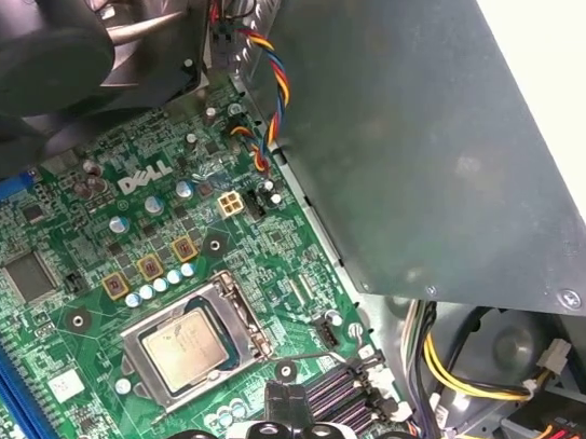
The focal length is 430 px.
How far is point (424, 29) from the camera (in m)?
0.10
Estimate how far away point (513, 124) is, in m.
0.10
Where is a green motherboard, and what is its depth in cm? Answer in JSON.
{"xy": [49, 259], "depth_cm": 20.2}
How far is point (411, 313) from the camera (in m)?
0.23
